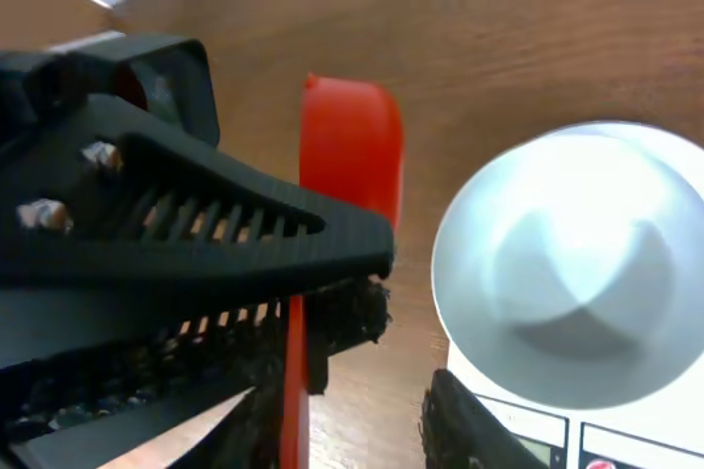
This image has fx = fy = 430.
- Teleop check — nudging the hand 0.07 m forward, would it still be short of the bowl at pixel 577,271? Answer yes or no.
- yes
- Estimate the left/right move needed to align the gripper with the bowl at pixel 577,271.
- right 4.3 in
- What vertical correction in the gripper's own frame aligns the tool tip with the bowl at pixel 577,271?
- down 1.5 in
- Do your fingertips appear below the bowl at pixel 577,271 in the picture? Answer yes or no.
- yes
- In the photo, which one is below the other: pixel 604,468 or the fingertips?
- pixel 604,468
